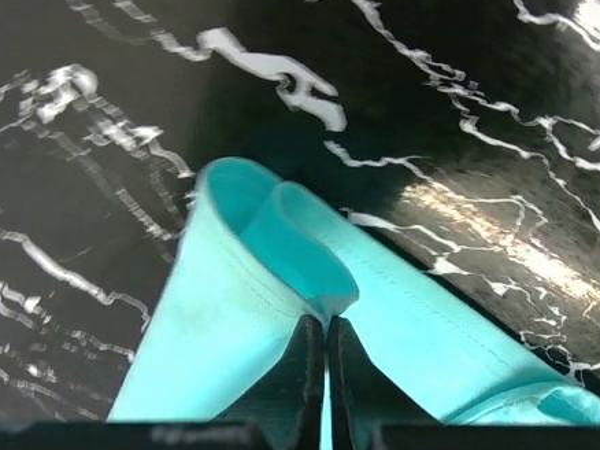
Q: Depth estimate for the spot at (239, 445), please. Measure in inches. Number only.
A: 1.3
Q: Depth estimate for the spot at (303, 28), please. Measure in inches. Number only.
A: 6.4
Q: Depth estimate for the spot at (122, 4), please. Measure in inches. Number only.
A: 7.1
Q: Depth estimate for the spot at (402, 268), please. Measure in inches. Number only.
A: 7.4
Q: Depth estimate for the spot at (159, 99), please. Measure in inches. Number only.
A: 7.6
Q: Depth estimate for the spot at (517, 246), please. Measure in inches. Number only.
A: 6.8
